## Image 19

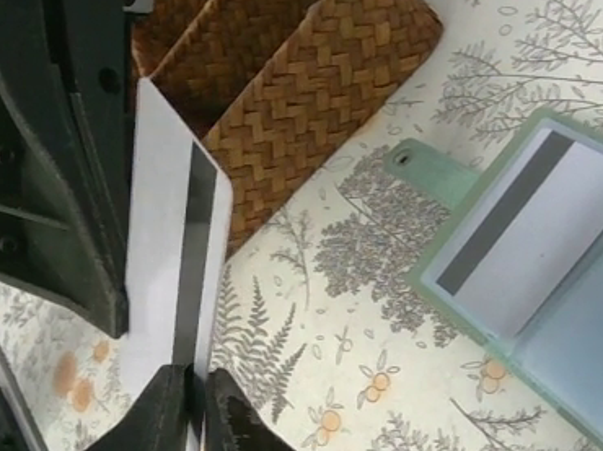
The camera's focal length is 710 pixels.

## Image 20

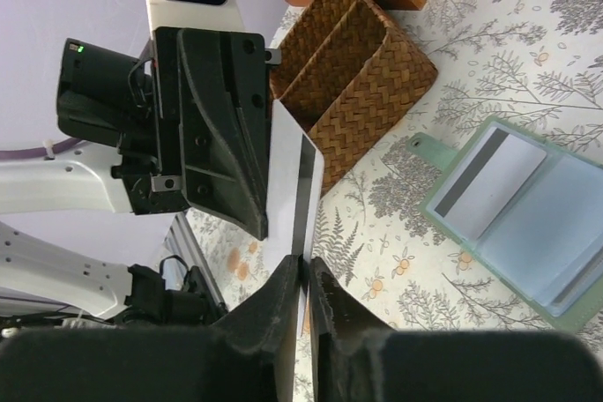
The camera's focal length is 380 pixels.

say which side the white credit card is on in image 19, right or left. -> Right.
